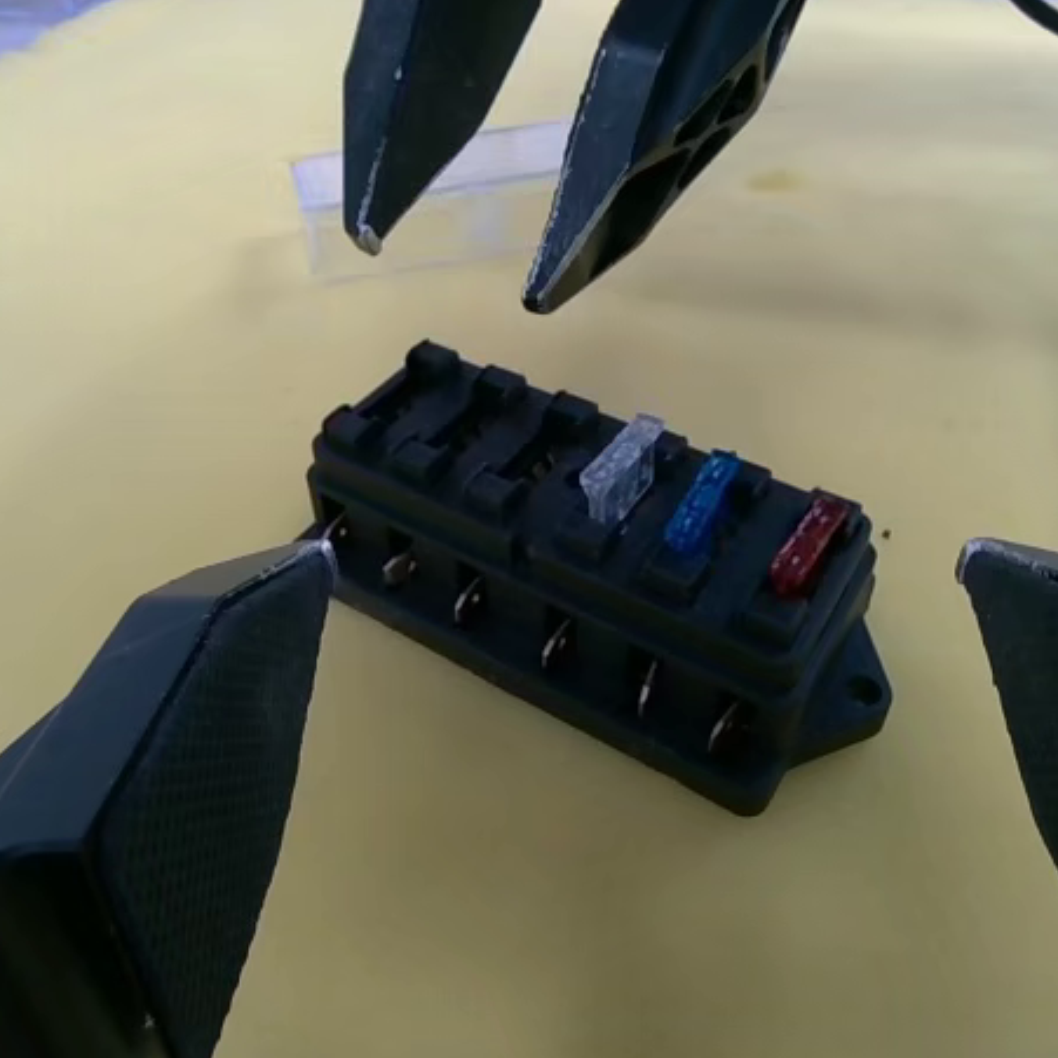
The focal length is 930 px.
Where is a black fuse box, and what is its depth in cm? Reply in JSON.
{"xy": [726, 681], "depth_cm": 13.0}
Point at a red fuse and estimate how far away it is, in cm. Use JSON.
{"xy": [798, 559], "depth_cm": 13.2}
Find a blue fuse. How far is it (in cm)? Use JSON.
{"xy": [688, 533], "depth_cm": 13.6}
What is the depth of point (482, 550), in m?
0.14
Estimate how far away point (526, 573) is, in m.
0.14
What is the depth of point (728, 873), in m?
0.13
